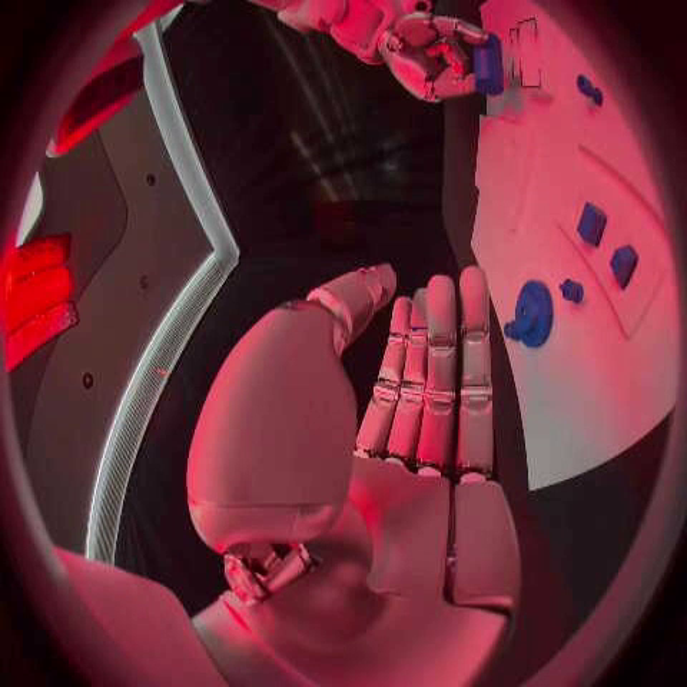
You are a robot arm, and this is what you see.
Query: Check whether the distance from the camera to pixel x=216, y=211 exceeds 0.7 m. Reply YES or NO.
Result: YES
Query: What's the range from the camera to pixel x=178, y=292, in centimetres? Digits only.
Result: 107.4
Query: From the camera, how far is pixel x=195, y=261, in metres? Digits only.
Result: 1.132
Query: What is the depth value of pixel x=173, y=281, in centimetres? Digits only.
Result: 103.1
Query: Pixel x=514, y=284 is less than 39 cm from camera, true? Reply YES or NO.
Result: YES
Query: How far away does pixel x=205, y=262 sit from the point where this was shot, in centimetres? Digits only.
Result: 120.0
